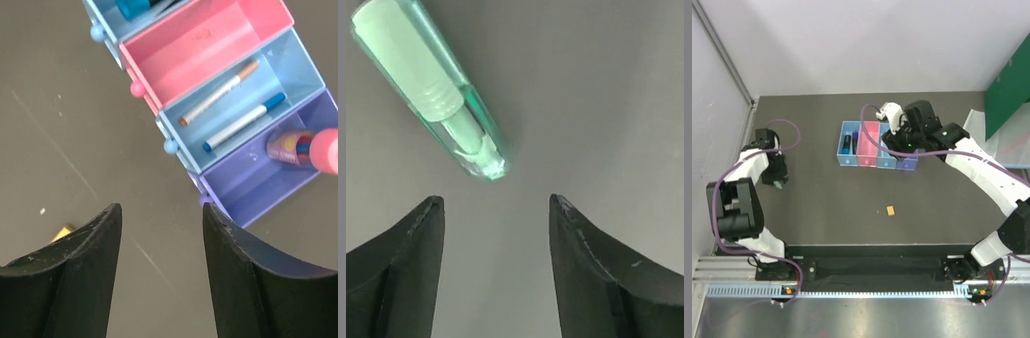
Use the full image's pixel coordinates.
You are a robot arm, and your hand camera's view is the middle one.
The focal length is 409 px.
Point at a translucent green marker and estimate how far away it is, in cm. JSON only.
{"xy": [428, 85], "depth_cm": 15.0}
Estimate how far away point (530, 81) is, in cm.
16.1
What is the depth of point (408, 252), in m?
0.094
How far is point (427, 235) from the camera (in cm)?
11.8
